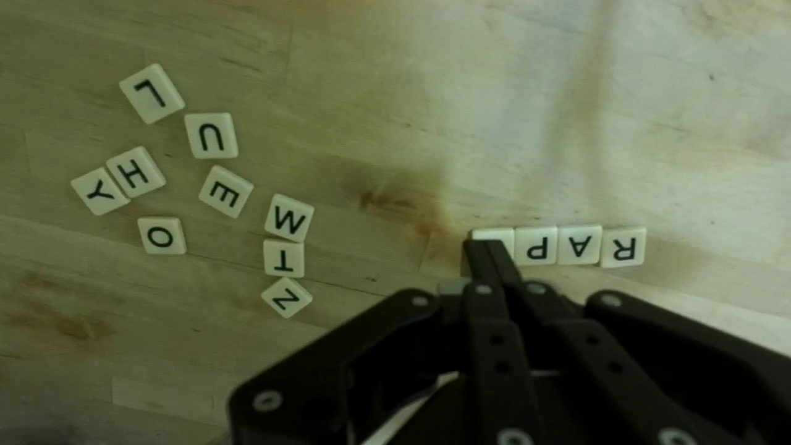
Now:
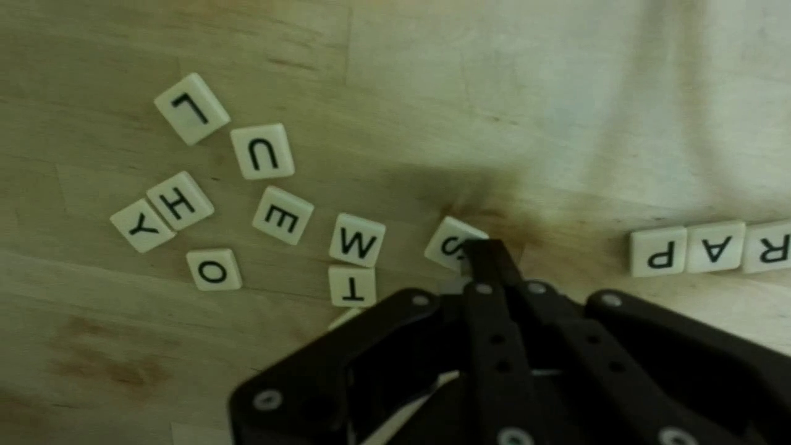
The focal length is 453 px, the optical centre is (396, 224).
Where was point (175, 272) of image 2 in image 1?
[125, 235]
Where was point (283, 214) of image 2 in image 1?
[226, 190]
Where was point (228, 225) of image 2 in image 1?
[177, 196]
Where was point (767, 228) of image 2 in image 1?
[617, 231]
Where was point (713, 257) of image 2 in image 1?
[577, 252]
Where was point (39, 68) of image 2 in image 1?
[17, 45]
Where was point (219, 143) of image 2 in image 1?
[173, 124]
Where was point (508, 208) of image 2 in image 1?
[418, 200]
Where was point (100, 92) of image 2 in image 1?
[71, 71]
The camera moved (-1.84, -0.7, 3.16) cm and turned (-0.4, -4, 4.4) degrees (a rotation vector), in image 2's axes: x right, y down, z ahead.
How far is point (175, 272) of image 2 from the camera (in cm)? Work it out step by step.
Same point in image 1: (125, 235)
Lens distortion: small
Without the rotation = (125, 235) rotated by (0.4, 4, -4.4) degrees = (168, 250)
Shift in y = 250 − 272 = -22 px
Pixels from centre = 250 − 224 = 26 px
Depth = (focal length × move down − pixels from centre × move ahead) / shift = (453 × (-0.7) − 26 × 3.16) / (-22) = (-317.1 − 82.16) / (-22) = -399.26 / (-22) = 18.1 cm
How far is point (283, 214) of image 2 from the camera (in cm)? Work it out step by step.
Same point in image 1: (226, 190)
Lens distortion: small
Without the rotation = (226, 190) rotated by (0.4, 4, -4.4) degrees = (259, 199)
Shift in x = 259 − 283 = -24 px
Pixels from centre = 259 − 396 = -137 px
Depth = (focal length × move right − pixels from centre × move ahead) / shift = (453 × (-1.84) − (-137) × 3.16) / (-24) = (-833.52 − (-432.92)) / (-24) = -400.6 / (-24) = 16.7 cm
